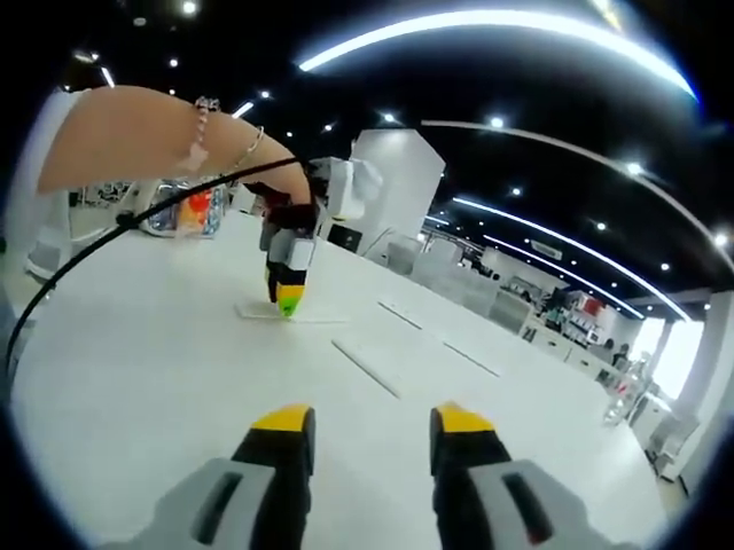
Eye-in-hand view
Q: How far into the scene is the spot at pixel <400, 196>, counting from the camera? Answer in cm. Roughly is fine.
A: 294 centimeters, roughly.
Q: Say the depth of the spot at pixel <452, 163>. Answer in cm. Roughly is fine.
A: Roughly 366 centimeters from the viewpoint.
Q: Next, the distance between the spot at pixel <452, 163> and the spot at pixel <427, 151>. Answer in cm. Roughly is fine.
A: 106 centimeters or so.
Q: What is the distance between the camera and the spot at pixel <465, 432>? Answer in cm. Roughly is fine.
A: Around 8 centimeters.
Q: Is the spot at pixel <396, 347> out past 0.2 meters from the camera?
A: yep
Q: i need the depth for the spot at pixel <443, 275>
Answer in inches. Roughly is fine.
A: It's about 49 inches away.
